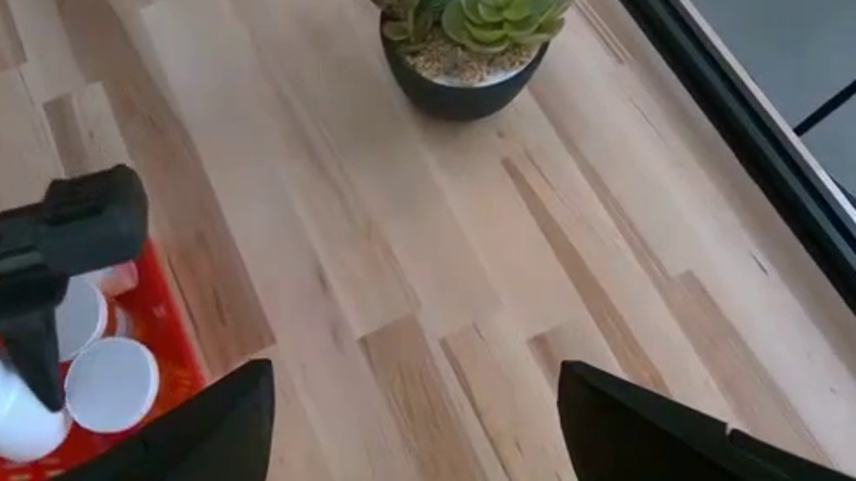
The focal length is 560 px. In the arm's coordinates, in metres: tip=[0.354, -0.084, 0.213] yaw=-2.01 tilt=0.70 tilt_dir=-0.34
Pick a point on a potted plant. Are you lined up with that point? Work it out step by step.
Potted plant: at (471, 23)
Going straight down, the gripper lands at: (420, 446)
Error right in the image ≈ 0.034 m
Error up in the image ≈ 0.222 m
Image right, in the arm's axes = (cos(yaw), sin(yaw)) = (cos(-2.01), sin(-2.01)) = (-0.425, -0.905)
Image up, in the arm's axes = (-sin(yaw), cos(yaw)) = (0.905, -0.425)
Move = error right × image right + error up × image up = 0.034 × (-0.425, -0.905) + 0.222 × (0.905, -0.425) = (0.186, -0.125) m
Goal = tip + move = (0.354, -0.084) + (0.186, -0.125) = (0.540, -0.209) m
Distance to move = √(0.186² + (-0.125)²) = 0.224 m
Lined up (within 0.02 m)? 0.224 ≥ 0.02, so no
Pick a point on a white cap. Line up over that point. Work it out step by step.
White cap: at (113, 378)
Going straight down, the gripper lands at: (420, 446)
Error right in the image ≈ -0.145 m
Error up in the image ≈ 0.026 m
Image right, in the arm's axes = (cos(yaw), sin(yaw)) = (cos(-2.01), sin(-2.01)) = (-0.425, -0.905)
Image up, in the arm's axes = (-sin(yaw), cos(yaw)) = (0.905, -0.425)
Move = error right × image right + error up × image up = -0.145 × (-0.425, -0.905) + 0.026 × (0.905, -0.425) = (0.085, 0.120) m
Goal = tip + move = (0.354, -0.084) + (0.085, 0.120) = (0.439, 0.036) m
Distance to move = √(0.085² + 0.120²) = 0.147 m
Lined up to begin with (within 0.02 m)? 0.147 ≥ 0.02, so no
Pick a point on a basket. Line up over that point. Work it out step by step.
Basket: at (9, 480)
Going straight down, the gripper lands at: (420, 446)
Error right in the image ≈ -0.201 m
Error up in the image ≈ -0.021 m
Image right, in the arm's axes = (cos(yaw), sin(yaw)) = (cos(-2.01), sin(-2.01)) = (-0.425, -0.905)
Image up, in the arm's axes = (-sin(yaw), cos(yaw)) = (0.905, -0.425)
Move = error right × image right + error up × image up = -0.201 × (-0.425, -0.905) + (-0.021) × (0.905, -0.425) = (0.066, 0.191) m
Goal = tip + move = (0.354, -0.084) + (0.066, 0.191) = (0.420, 0.107) m
Distance to move = √(0.066² + 0.191²) = 0.202 m
Lined up to begin with (within 0.02 m)? 0.202 ≥ 0.02, so no
